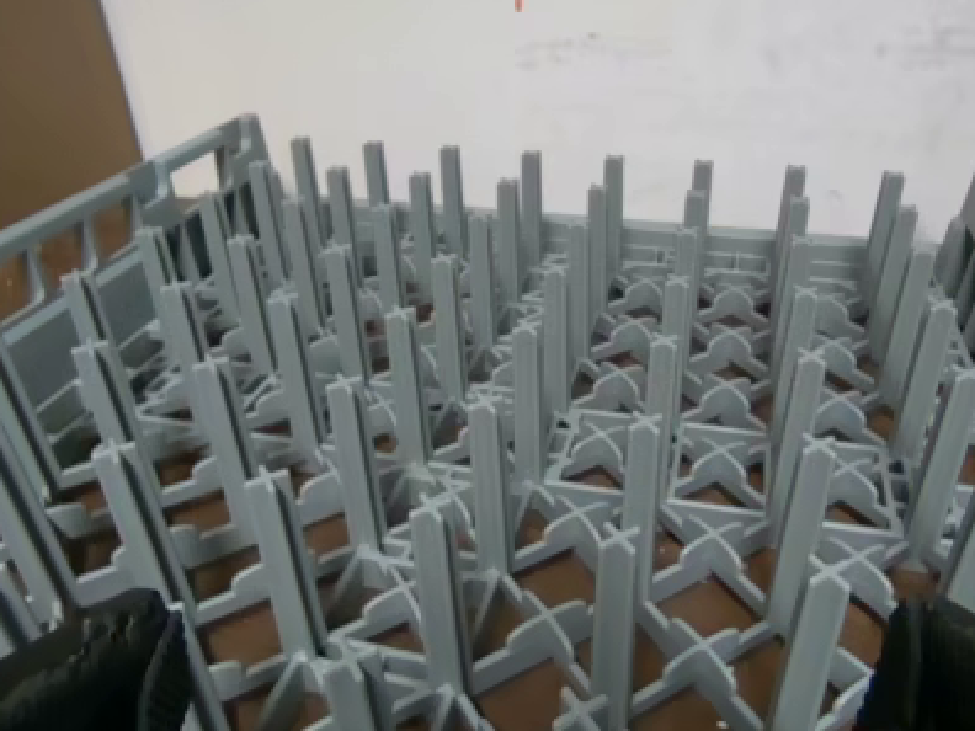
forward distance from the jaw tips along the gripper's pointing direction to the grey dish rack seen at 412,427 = 230 millimetres
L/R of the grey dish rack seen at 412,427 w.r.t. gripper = left
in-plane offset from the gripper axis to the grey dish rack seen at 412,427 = 47 millimetres to the left and 108 millimetres down
